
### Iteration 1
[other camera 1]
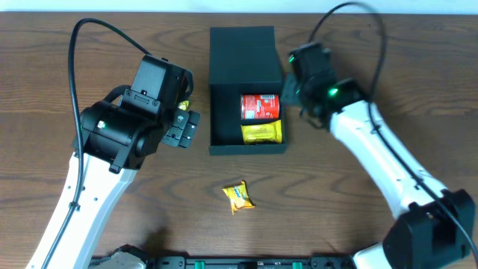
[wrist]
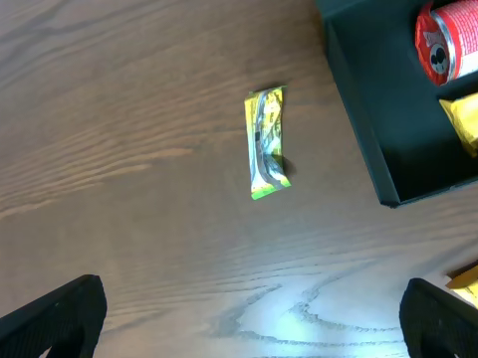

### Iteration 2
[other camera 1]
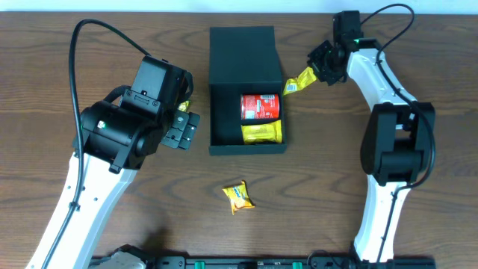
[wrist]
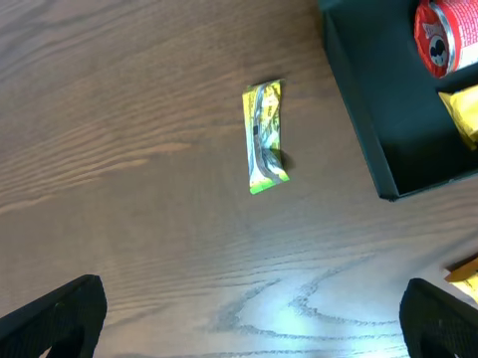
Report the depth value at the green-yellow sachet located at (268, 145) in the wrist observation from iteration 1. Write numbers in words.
fourteen inches
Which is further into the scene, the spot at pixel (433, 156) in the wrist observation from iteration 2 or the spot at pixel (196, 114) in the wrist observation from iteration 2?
the spot at pixel (196, 114) in the wrist observation from iteration 2
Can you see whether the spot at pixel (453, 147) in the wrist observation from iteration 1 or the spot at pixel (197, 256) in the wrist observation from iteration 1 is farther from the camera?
the spot at pixel (197, 256) in the wrist observation from iteration 1
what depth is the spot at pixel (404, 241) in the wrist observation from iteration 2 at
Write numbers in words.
thirteen inches
